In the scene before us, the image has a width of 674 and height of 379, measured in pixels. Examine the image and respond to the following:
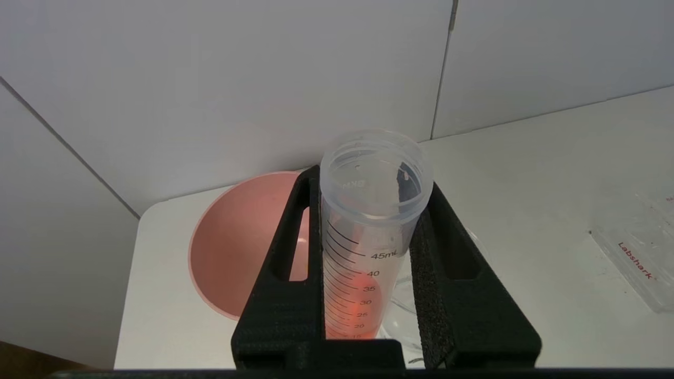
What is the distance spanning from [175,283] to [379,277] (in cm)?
32.8

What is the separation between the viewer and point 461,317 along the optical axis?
0.068m

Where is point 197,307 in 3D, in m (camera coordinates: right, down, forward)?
(-0.142, 0.126, 0.353)

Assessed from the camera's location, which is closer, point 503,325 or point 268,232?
point 503,325

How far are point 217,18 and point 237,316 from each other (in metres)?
0.243

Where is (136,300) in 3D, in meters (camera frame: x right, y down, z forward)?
(-0.213, 0.122, 0.364)

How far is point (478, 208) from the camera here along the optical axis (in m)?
0.390

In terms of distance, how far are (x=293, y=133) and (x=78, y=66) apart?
0.207 meters

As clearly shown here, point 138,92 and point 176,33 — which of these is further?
point 138,92

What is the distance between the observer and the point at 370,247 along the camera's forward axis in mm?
101

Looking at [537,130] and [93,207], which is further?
[537,130]

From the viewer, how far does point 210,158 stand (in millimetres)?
398

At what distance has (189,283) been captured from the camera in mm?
371

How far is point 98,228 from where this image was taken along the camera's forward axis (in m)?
0.447

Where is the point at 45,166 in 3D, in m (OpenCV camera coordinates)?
(-0.303, -0.021, 0.353)

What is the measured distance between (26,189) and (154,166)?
0.137 meters

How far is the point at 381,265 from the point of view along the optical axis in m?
0.109

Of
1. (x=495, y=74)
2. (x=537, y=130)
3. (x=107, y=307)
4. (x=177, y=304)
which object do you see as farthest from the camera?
(x=107, y=307)

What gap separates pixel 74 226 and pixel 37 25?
0.897ft

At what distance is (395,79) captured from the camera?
371mm

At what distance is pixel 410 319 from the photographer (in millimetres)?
319

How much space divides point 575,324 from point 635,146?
261mm

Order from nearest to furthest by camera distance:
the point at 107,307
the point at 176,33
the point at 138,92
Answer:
the point at 176,33 < the point at 138,92 < the point at 107,307
